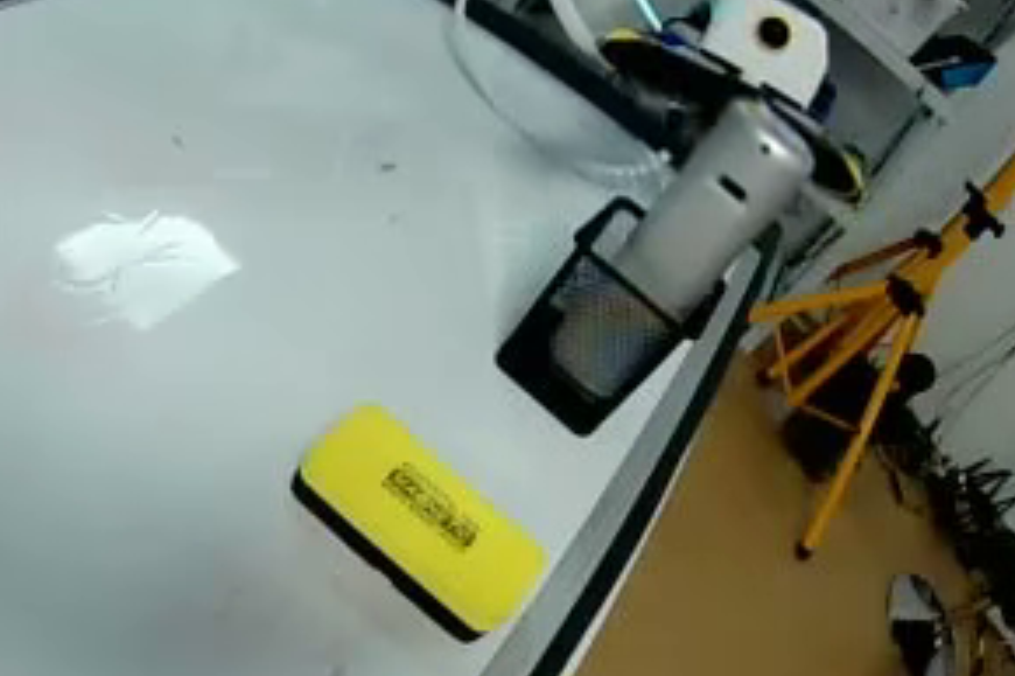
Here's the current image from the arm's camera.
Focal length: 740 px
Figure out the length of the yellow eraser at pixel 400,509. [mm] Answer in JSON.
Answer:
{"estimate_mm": 108}
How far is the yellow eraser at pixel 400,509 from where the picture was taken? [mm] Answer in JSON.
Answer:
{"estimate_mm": 307}
